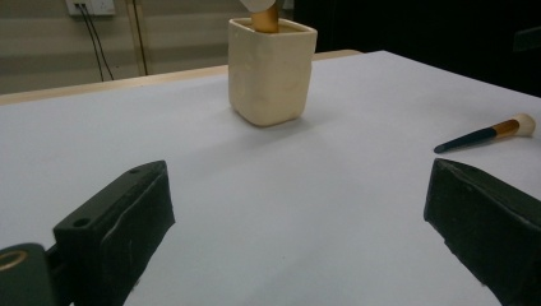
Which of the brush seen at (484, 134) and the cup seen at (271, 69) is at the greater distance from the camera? brush
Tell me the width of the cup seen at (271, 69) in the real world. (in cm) 10
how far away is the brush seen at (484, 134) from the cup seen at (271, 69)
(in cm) 28
